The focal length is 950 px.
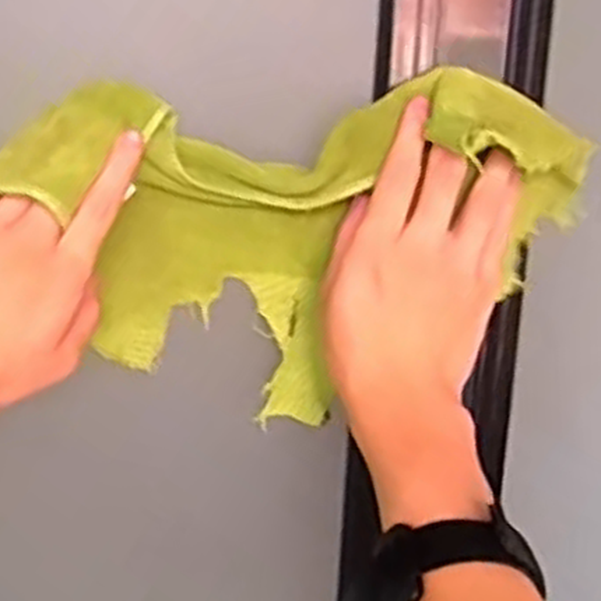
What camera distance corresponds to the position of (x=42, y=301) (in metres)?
0.427

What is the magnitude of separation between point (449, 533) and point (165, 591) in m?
0.443

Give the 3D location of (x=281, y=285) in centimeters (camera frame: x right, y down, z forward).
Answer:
(-1.0, -0.8, 50.1)

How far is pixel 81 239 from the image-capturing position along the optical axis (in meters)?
0.438

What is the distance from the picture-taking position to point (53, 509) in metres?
0.794

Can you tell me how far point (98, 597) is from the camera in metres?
0.782

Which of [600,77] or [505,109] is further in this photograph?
[600,77]

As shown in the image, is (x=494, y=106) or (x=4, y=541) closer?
(x=494, y=106)

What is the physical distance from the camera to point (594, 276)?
32.25 inches

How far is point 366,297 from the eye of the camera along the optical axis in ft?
1.494

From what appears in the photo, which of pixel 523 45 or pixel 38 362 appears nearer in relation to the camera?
pixel 38 362

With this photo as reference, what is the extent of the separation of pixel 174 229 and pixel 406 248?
12.1 centimetres

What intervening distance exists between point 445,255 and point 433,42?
4.24 inches

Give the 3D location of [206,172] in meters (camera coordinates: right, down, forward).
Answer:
(-0.047, -0.064, 0.468)

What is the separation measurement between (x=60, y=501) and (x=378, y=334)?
443mm

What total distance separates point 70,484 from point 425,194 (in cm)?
46.9

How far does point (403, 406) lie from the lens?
44.0 centimetres

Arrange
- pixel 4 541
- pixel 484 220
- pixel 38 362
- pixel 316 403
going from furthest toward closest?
1. pixel 4 541
2. pixel 316 403
3. pixel 484 220
4. pixel 38 362

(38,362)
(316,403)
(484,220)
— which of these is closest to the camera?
(38,362)

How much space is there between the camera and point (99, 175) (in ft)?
1.458

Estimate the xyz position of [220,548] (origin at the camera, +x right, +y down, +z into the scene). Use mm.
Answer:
(-66, 202, 780)

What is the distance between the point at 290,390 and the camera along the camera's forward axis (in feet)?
1.702

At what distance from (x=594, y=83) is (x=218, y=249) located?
0.486 m
